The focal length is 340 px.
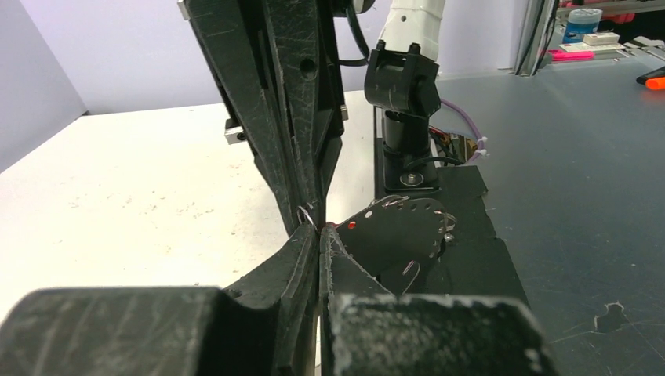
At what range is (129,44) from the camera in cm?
75.1

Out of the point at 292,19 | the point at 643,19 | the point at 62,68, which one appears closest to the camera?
the point at 292,19

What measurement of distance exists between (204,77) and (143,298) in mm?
848

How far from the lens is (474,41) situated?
27.01 inches

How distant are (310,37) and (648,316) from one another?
35.0cm

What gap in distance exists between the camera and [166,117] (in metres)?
0.74

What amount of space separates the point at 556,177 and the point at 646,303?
0.18 metres

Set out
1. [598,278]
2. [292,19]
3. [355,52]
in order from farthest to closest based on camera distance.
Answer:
[355,52] → [598,278] → [292,19]

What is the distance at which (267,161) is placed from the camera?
0.16 metres

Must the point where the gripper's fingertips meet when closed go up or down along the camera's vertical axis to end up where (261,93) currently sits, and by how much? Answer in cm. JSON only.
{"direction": "up", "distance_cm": 6.3}

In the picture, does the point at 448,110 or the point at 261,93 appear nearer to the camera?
the point at 261,93

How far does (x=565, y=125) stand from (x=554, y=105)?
0.07 m

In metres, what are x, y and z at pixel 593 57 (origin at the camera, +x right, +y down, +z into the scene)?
(0.546, -0.280, 0.696)

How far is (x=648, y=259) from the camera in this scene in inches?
12.69

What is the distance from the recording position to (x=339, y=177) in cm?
48.8

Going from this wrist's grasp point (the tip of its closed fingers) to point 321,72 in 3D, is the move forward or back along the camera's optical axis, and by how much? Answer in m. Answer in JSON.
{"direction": "forward", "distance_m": 0.019}

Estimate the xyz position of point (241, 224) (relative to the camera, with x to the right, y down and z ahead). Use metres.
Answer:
(-0.115, 0.041, 0.437)

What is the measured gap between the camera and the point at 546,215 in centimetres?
38.2

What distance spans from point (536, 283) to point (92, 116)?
3.096 feet

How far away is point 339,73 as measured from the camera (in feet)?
0.65

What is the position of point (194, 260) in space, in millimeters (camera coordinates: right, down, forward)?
(-160, 80, 398)

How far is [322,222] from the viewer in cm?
16.3

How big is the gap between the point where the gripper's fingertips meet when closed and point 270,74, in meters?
0.08

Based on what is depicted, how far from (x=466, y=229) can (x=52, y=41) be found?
0.96 metres

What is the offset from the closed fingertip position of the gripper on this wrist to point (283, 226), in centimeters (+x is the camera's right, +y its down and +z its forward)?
(-5.4, 2.6, 27.4)

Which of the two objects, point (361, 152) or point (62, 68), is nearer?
point (361, 152)

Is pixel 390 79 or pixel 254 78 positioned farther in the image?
pixel 390 79
